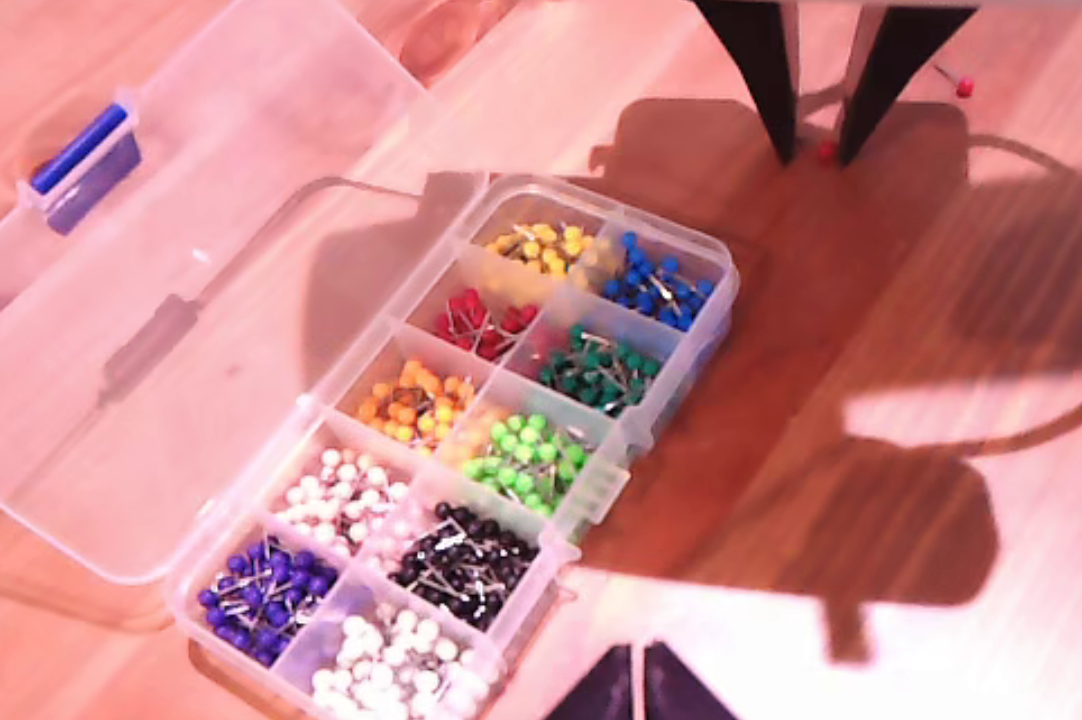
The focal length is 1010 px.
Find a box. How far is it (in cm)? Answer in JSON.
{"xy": [196, 294], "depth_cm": 25.4}
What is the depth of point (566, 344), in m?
0.23
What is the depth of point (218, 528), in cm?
21.2
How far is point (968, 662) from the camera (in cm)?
19.0
